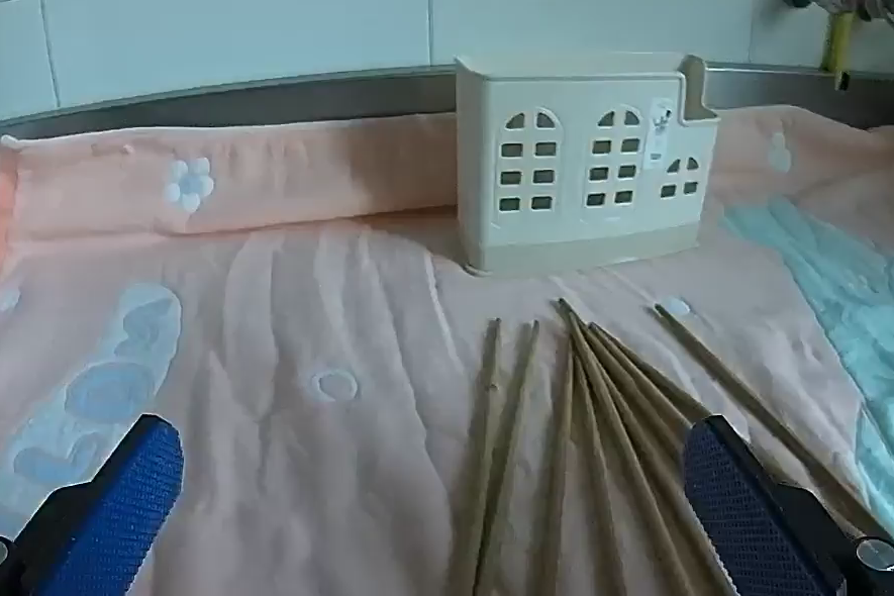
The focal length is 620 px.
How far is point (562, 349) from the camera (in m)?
0.358
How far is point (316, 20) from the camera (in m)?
0.479
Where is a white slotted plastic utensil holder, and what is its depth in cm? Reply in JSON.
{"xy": [586, 157], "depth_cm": 40.1}
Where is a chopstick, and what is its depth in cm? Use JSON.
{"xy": [540, 594], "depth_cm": 21.8}
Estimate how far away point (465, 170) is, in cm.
42.2
